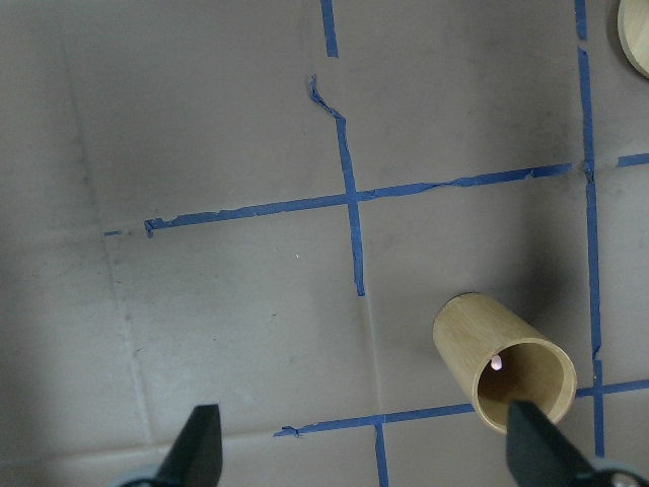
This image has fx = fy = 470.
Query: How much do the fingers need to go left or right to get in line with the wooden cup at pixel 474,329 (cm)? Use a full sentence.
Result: Measured sideways from the fingers, the position of the wooden cup at pixel 474,329 is 11.4 cm right.
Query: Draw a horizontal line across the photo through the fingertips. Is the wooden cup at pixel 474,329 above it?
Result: Yes.
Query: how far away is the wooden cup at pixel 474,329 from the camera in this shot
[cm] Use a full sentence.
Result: The wooden cup at pixel 474,329 appears at a camera distance of 40.4 cm.
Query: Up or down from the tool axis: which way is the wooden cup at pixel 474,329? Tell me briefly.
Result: It's down.
